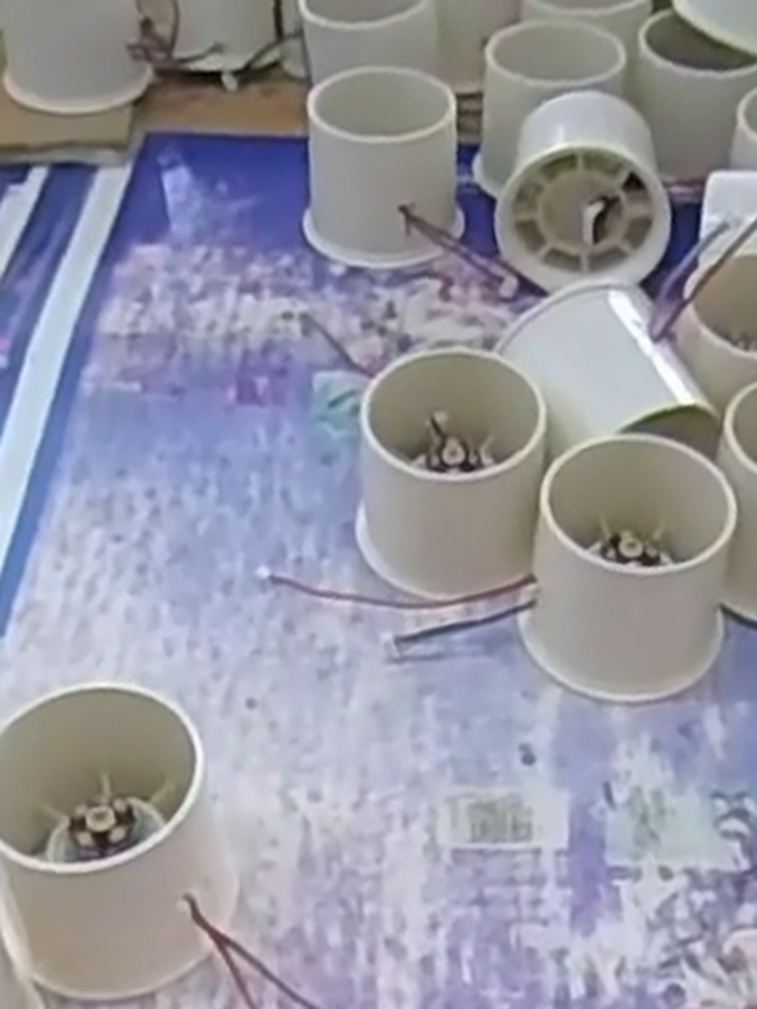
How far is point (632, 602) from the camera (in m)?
0.40
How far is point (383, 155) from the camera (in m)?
0.52
